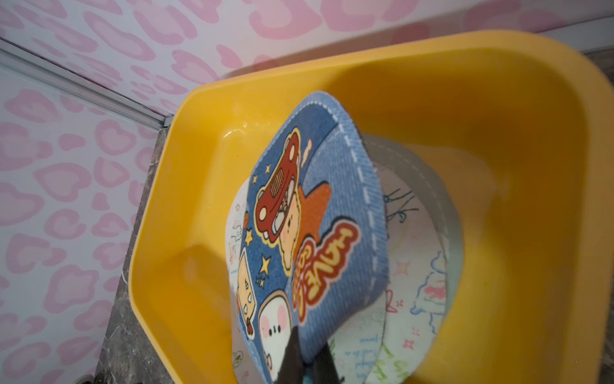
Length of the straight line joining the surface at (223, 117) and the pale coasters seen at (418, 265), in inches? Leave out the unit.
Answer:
10.6
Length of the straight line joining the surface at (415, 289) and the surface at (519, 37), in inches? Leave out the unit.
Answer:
5.3
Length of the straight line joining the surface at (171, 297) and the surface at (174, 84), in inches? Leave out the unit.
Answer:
12.1
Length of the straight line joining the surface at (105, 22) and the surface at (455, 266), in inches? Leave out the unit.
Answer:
16.8
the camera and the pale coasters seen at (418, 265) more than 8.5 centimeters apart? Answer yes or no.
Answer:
Yes.
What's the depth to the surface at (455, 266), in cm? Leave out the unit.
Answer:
14.1
